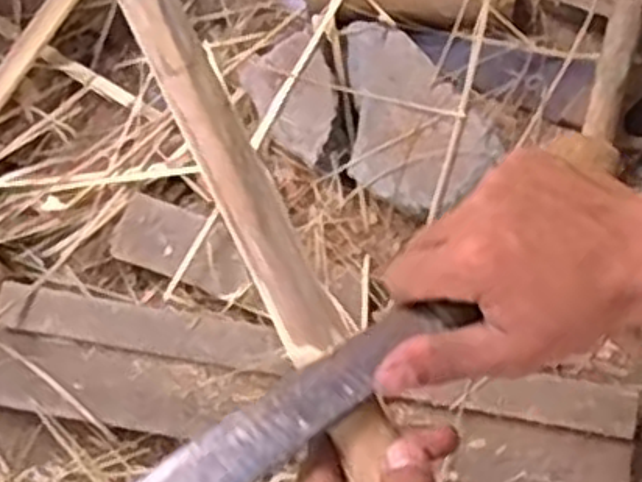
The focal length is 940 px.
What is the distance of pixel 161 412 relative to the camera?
0.80 m

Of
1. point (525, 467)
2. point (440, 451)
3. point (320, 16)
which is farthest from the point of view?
point (320, 16)

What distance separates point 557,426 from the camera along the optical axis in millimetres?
735

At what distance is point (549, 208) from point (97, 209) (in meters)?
0.56

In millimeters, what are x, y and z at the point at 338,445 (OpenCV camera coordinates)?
(8, 87, 403)

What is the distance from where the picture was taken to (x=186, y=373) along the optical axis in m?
0.80

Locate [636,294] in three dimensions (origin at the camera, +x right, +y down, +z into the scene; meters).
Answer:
(0.130, 0.022, 0.378)

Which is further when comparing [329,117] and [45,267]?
[45,267]

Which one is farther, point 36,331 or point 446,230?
point 36,331

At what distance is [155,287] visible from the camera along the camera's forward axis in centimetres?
87.0

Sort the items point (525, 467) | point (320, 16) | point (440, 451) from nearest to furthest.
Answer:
point (440, 451), point (525, 467), point (320, 16)

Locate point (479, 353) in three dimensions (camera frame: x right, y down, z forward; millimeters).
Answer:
(66, 47, 389)

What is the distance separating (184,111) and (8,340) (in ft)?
1.45

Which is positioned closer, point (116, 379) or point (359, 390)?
point (359, 390)

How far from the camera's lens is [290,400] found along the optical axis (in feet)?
1.29

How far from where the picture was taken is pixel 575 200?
394 millimetres

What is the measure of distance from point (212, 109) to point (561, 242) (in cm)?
17.8

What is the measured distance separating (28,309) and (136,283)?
92 mm

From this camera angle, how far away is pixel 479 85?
2.752 ft

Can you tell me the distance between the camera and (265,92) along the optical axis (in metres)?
0.82

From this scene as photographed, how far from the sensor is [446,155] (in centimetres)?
76.9

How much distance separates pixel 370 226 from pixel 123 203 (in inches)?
8.74

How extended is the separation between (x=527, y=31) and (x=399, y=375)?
54.7 cm
